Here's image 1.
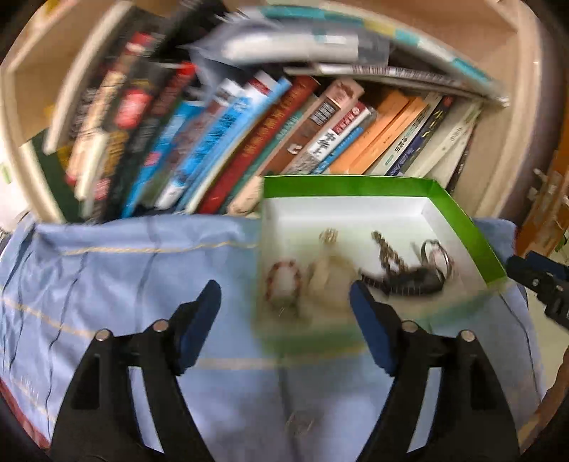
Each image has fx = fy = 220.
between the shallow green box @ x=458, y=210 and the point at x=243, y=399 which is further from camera the shallow green box @ x=458, y=210
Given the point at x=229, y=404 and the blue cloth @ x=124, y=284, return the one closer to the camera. the point at x=229, y=404
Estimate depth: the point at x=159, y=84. 149 mm
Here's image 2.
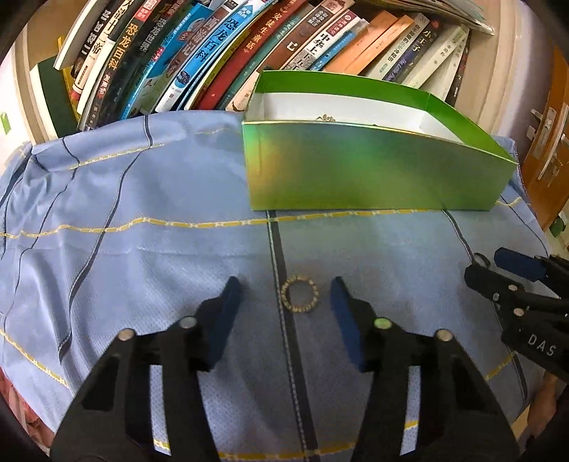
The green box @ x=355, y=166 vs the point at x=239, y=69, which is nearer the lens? the green box @ x=355, y=166
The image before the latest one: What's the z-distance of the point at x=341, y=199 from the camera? 308 mm
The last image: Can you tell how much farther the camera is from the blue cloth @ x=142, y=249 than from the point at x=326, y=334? 31 mm
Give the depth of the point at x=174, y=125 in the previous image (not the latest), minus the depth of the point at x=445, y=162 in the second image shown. 72 mm
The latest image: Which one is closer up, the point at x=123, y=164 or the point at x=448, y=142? the point at x=448, y=142
